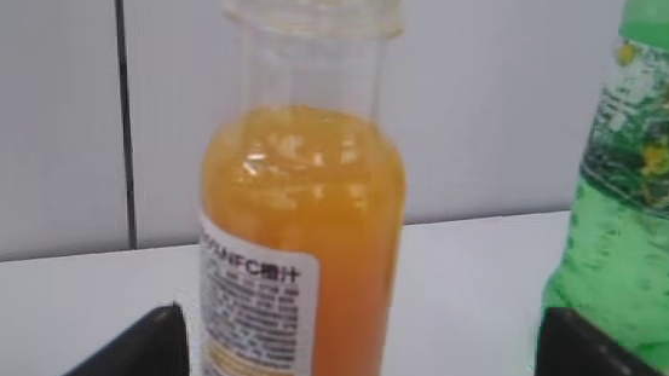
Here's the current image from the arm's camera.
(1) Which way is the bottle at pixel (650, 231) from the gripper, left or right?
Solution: Easy: right.
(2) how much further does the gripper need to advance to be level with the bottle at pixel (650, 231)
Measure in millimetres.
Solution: Around 113 millimetres forward.
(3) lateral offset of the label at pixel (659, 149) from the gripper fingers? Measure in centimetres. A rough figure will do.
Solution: 11 centimetres right, approximately.
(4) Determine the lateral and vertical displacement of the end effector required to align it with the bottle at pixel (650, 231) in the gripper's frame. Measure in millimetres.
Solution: Go 114 millimetres right and 23 millimetres down.
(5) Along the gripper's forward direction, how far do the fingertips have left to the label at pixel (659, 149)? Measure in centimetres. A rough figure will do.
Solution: Roughly 11 centimetres ahead of the tips.
